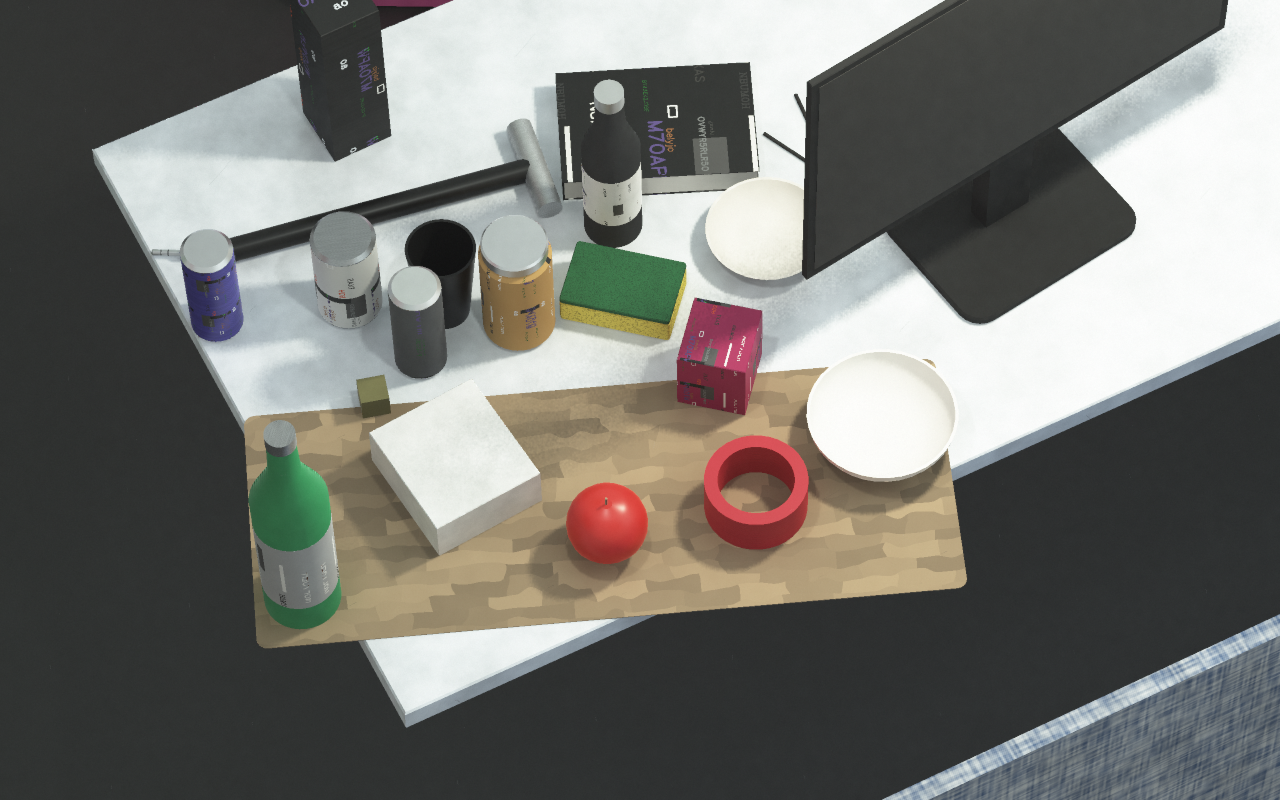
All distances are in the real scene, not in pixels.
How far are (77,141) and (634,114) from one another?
1065mm

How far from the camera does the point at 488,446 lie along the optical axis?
488.8cm

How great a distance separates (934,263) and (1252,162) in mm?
356

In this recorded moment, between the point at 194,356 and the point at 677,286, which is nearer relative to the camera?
the point at 677,286

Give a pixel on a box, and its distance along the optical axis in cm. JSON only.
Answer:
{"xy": [719, 356], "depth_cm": 490.7}

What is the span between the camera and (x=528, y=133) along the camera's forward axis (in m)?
5.122

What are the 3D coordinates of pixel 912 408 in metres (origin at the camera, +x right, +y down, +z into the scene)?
(0.272, 0.008, 4.961)

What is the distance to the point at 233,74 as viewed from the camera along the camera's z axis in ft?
19.694

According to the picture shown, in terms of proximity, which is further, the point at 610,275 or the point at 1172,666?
the point at 610,275

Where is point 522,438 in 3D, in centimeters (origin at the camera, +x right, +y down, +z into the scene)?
(-11.7, 3.8, 495.4)

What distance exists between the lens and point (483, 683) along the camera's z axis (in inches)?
189.67

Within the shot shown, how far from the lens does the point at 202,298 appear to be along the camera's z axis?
16.240 ft

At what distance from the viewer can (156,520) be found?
5.670 m

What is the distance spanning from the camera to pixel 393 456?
4883 mm

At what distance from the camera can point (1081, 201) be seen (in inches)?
200.23

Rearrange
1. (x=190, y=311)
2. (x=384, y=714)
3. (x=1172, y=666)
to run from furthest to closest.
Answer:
(x=384, y=714) → (x=190, y=311) → (x=1172, y=666)

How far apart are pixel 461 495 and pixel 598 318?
26.8cm

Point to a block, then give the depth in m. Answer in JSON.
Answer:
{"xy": [373, 396], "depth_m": 4.949}

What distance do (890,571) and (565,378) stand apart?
393 mm
